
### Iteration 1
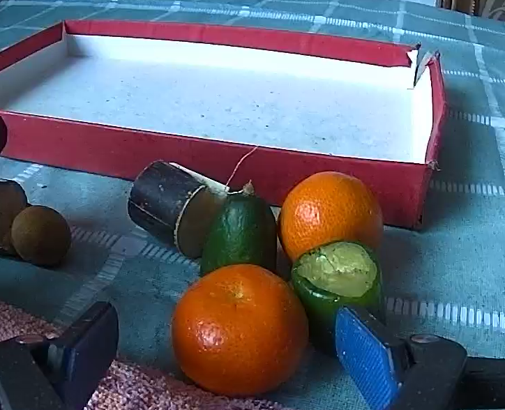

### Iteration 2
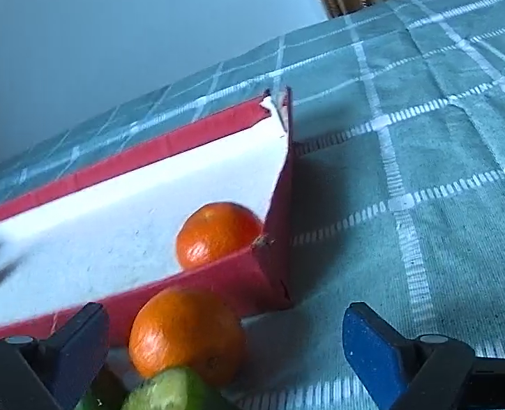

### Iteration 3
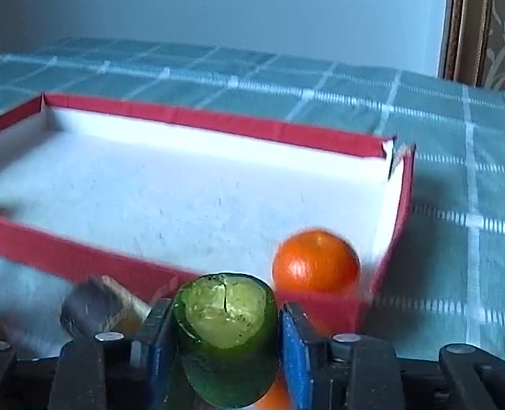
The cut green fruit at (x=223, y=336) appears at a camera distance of 5in.
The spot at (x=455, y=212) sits 14in from the camera.
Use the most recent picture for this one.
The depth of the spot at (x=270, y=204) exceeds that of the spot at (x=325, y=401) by 10in.
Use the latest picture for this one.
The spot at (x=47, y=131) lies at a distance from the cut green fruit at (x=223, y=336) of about 15in.
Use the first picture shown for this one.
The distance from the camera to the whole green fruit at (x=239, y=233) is 8in.
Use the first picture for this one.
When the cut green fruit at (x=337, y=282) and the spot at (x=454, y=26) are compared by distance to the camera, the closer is the cut green fruit at (x=337, y=282).
